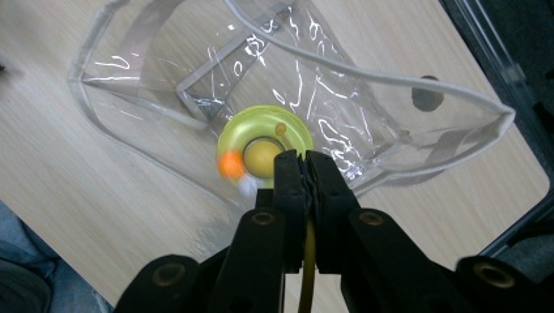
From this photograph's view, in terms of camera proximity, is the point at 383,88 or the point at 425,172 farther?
the point at 383,88

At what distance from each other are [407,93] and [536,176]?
252mm

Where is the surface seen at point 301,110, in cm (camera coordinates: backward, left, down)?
(-37.7, -3.3, -6.1)

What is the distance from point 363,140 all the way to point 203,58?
0.237m

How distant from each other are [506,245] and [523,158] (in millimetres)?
1015

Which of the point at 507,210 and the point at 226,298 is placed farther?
the point at 507,210

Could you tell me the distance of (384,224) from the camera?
71 millimetres

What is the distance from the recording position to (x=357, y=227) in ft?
0.227

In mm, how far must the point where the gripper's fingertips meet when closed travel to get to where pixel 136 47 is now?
256

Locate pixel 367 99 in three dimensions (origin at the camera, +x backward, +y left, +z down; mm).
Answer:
(-387, -124, -77)

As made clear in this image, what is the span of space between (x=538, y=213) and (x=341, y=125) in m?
1.298

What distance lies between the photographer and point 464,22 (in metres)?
1.060

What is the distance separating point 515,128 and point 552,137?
1060 mm

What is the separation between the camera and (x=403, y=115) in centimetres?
39.5

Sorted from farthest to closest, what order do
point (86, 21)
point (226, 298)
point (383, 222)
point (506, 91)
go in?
point (506, 91) → point (86, 21) → point (383, 222) → point (226, 298)

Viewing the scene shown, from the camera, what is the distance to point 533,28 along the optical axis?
109.1cm

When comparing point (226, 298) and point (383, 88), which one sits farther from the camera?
point (383, 88)

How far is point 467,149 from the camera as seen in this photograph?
0.196m

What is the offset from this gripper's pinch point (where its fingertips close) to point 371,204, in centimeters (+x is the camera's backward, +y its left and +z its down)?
(-29.1, -12.7, 6.2)

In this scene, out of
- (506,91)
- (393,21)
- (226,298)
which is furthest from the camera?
(506,91)

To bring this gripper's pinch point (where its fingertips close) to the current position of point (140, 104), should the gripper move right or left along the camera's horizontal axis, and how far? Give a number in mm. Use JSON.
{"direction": "left", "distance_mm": 155}

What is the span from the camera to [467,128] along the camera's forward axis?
21.9cm

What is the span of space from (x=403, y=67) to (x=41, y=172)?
0.488 m

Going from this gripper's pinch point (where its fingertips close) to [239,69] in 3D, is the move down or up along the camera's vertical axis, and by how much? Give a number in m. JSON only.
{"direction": "up", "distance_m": 0.116}

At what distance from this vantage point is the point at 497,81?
1103 mm

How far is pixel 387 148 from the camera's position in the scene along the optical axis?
395mm

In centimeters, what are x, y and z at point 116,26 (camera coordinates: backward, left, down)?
(-27.8, 15.7, -12.8)
